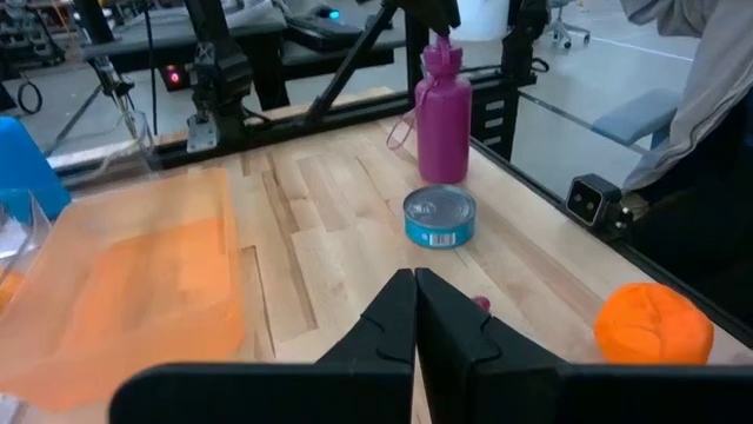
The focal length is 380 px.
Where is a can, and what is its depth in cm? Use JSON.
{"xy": [440, 205], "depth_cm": 44.8}
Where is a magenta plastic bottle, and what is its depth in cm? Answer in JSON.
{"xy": [442, 90], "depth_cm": 46.6}
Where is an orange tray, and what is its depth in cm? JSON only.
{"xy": [124, 306], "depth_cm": 40.2}
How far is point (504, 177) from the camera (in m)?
0.544
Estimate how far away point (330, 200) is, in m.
0.532
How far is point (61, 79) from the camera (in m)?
4.578
